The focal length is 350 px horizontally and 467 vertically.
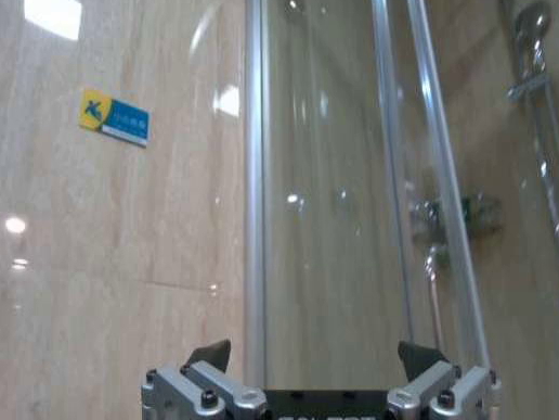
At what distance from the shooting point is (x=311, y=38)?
3.030 feet

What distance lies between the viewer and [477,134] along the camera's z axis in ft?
4.156

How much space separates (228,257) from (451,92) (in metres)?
1.100

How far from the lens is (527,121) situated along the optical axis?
3.709 feet

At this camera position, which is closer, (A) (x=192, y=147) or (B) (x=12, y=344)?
(B) (x=12, y=344)

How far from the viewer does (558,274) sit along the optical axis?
38.21 inches

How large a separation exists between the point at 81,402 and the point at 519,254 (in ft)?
3.921

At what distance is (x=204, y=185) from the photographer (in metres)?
0.765

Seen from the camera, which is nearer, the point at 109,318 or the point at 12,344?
the point at 12,344

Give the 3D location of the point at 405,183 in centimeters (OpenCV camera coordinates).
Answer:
(17.9, -2.8, 49.1)

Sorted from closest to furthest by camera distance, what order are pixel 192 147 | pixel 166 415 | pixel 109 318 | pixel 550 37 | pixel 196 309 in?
pixel 166 415, pixel 109 318, pixel 196 309, pixel 192 147, pixel 550 37

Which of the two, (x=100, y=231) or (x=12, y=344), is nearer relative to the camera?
(x=12, y=344)

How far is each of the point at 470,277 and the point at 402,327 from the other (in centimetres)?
10.0

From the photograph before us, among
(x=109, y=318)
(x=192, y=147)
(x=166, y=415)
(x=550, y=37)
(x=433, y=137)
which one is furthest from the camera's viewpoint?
(x=550, y=37)

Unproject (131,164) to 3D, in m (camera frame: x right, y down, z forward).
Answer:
(-0.280, -0.064, 0.688)

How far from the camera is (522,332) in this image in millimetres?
1015

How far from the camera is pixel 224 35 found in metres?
0.906

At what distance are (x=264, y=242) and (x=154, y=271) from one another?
0.751 feet

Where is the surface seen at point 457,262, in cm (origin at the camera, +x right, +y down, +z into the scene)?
(22.6, 4.9, 43.2)

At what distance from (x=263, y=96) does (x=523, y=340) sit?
93.5cm

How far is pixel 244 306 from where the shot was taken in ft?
2.436

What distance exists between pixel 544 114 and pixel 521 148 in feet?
0.318

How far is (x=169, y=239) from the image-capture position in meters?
0.691
